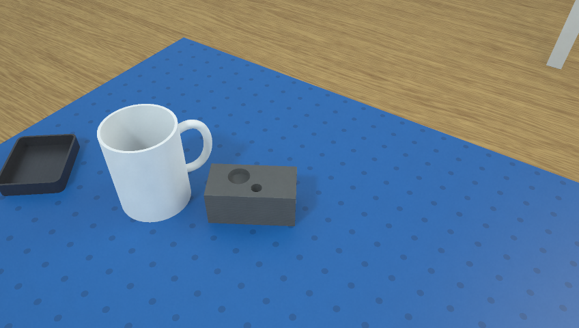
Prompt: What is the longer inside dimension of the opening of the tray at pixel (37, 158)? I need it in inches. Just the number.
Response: 3.3

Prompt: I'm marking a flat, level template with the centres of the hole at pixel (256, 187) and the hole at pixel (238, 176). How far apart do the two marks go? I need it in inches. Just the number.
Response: 1.0

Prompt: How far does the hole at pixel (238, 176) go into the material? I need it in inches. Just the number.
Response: 0.3

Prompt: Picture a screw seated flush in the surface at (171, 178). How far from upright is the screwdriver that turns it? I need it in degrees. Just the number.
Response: 90

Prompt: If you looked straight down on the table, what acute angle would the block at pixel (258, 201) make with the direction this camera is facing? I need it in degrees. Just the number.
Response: 88

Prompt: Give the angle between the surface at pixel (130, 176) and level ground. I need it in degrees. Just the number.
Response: 90

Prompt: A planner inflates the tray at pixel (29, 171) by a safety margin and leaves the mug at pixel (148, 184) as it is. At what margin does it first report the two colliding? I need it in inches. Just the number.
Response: 2.8

